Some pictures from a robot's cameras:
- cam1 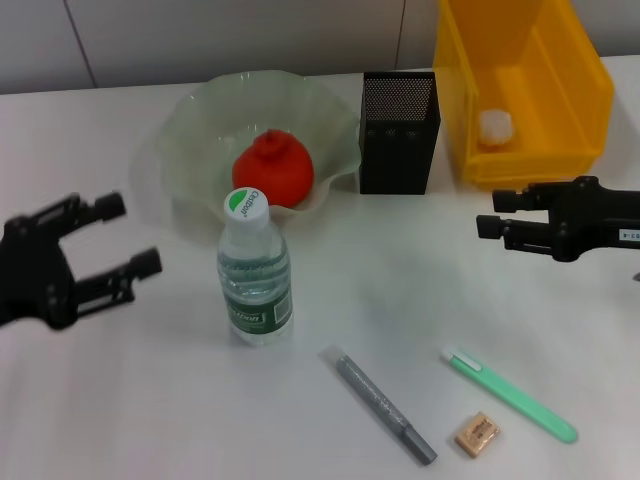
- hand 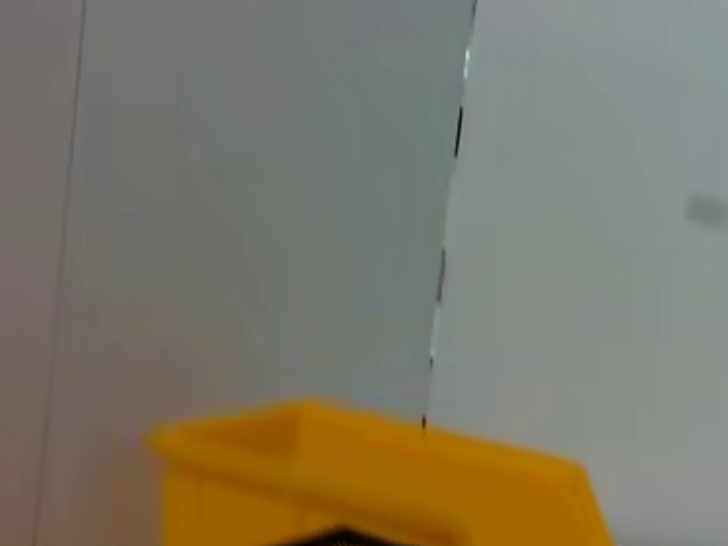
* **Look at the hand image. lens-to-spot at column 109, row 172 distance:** 627 millimeters
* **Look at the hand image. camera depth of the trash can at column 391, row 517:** 541 millimeters
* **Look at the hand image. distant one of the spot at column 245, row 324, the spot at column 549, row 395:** The spot at column 549, row 395
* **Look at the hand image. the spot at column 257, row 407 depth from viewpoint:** 765 millimeters
